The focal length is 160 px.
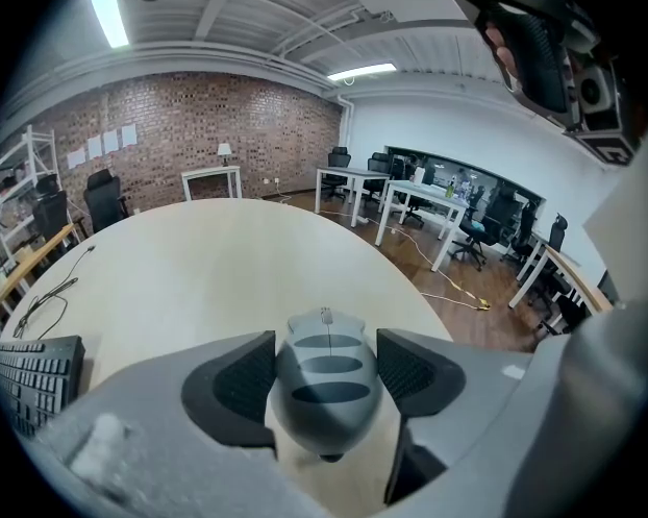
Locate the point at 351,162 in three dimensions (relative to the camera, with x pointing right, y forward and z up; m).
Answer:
(0.730, 3.724, 2.560)

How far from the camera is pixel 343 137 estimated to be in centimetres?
349.8

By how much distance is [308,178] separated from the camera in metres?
3.650

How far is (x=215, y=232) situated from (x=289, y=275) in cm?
20.2

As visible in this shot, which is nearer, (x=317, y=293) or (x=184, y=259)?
(x=317, y=293)

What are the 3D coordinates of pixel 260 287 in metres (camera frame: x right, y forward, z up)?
(-0.073, 0.175, -0.033)

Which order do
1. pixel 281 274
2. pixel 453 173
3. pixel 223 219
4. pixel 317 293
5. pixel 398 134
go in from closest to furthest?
1. pixel 317 293
2. pixel 281 274
3. pixel 223 219
4. pixel 453 173
5. pixel 398 134

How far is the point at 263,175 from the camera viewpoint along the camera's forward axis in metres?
2.790

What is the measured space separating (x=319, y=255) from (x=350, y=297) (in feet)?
0.291

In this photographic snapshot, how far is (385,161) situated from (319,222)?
366.9cm

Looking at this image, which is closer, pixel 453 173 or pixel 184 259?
pixel 184 259

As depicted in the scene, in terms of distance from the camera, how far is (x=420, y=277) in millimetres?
1419

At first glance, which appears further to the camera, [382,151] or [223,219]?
[382,151]

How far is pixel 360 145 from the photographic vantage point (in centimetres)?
337.2

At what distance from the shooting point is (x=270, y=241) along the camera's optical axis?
0.860ft

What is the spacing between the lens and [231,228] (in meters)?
0.293

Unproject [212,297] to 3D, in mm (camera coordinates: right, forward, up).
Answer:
(-125, 152, -44)

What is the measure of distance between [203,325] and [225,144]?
2.844 metres

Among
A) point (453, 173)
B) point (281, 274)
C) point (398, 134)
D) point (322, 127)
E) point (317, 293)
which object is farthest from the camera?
point (322, 127)

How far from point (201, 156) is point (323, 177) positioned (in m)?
2.481

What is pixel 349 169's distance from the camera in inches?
90.73

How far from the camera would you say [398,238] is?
209.7 centimetres

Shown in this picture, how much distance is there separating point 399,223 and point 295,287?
2.821m
